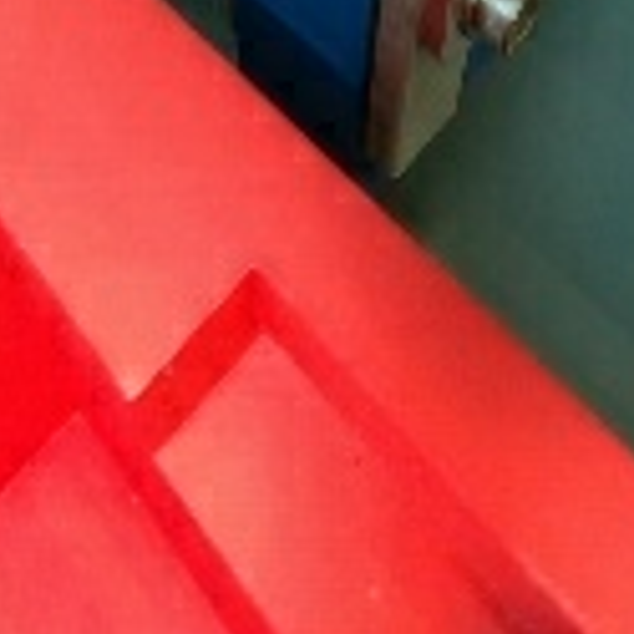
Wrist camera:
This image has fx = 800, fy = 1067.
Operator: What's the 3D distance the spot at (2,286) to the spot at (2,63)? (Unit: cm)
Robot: 2.2cm.
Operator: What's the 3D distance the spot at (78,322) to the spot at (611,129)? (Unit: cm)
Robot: 11.7cm.
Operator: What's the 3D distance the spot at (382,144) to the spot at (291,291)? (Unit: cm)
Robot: 6.6cm.
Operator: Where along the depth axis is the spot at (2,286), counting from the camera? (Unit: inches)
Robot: 4.1in.
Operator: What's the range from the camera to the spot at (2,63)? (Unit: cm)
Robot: 9.9cm.
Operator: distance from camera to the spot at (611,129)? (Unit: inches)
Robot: 6.3in.
